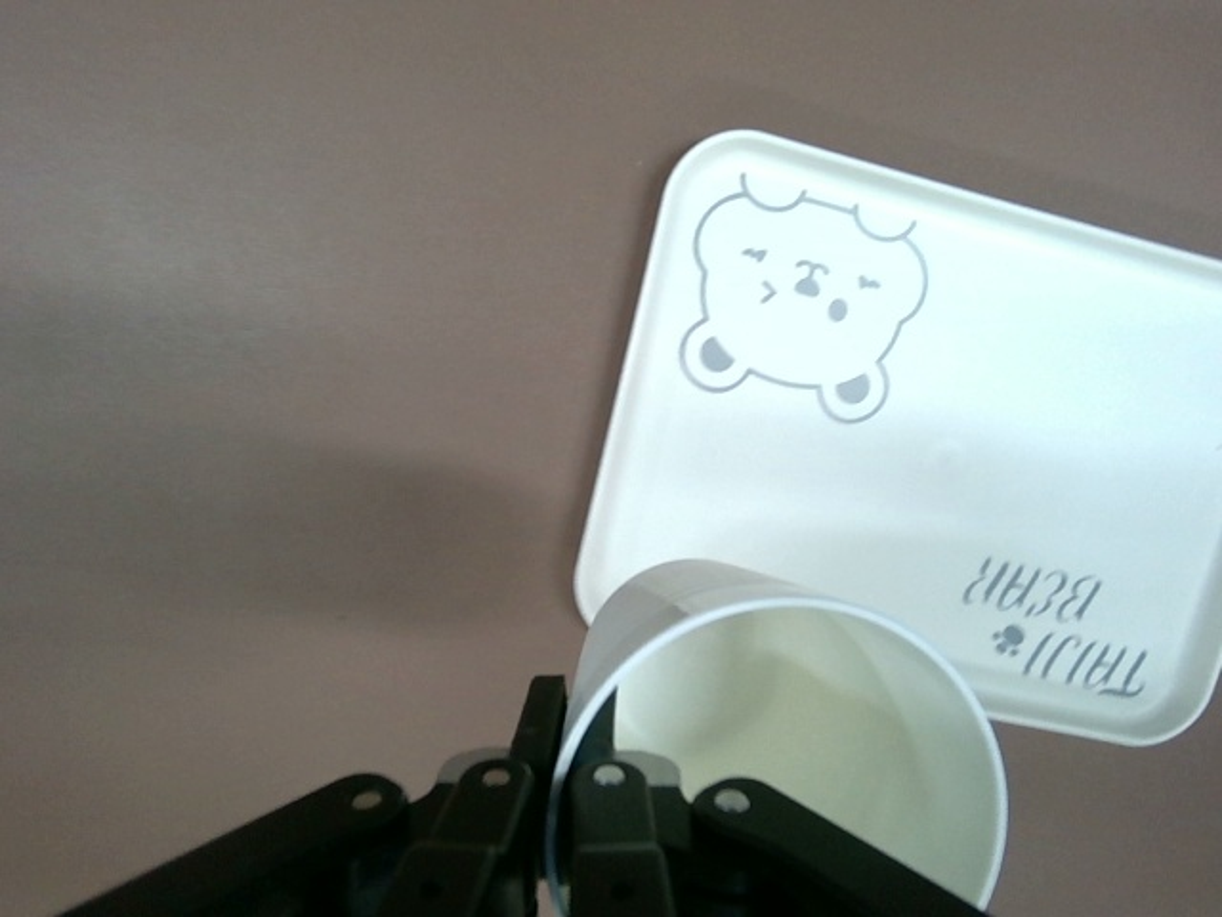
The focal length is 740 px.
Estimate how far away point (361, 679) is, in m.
0.32
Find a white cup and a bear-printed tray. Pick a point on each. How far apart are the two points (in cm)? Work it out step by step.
White cup: pixel (739, 673), depth ≈ 20.2 cm
Bear-printed tray: pixel (919, 400), depth ≈ 32.5 cm
Offset across the image ≈ 13.1 cm
Depth offset = 32.5 − 20.2 = 12.3 cm
Total distance = √(offset across the image² + depth offset²) = √(13.1² + 12.3²) = 18.0 cm
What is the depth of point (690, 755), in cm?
20.2
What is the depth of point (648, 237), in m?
0.31
